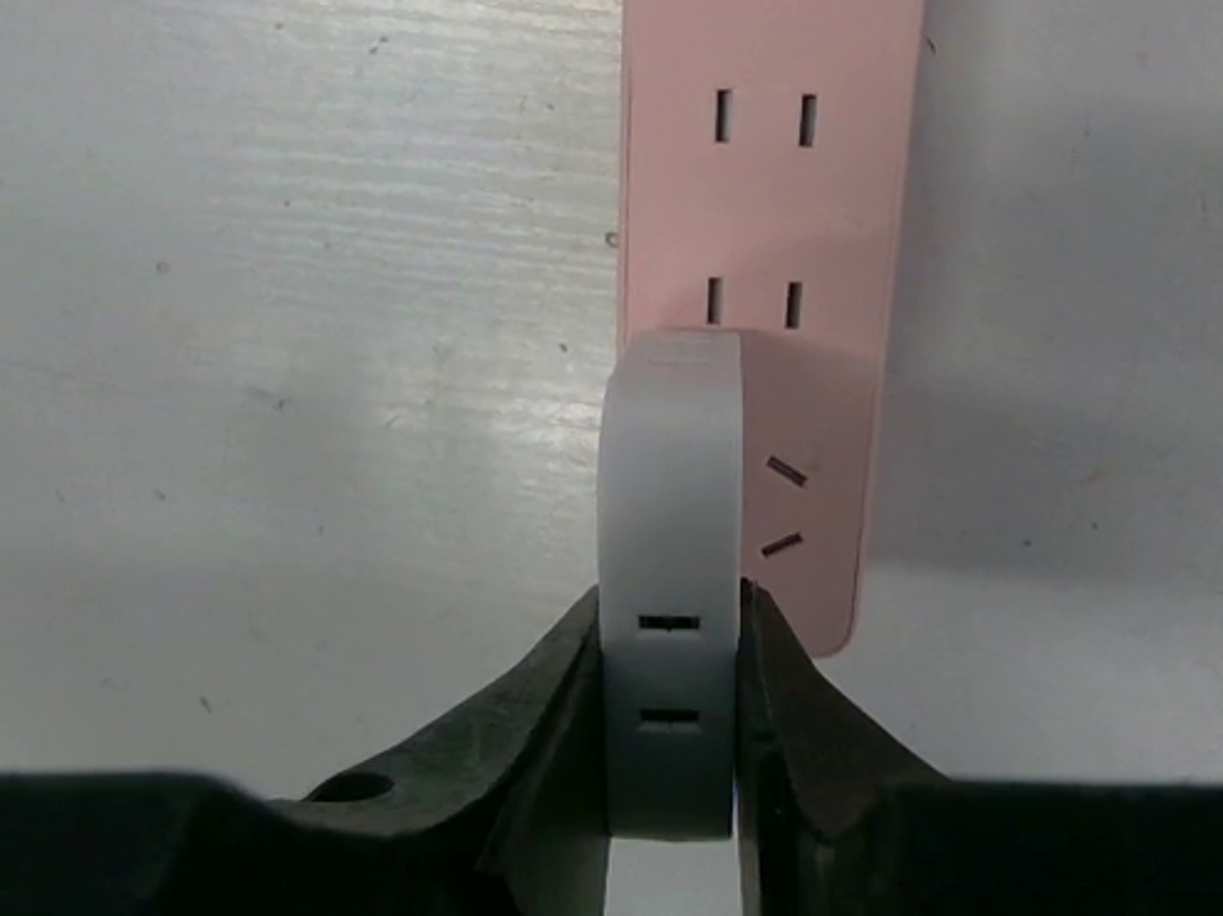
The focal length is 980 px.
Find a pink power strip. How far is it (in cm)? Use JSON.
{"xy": [773, 50], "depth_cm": 14.3}
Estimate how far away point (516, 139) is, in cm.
17.6
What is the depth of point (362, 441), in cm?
19.8
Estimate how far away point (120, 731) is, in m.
0.226
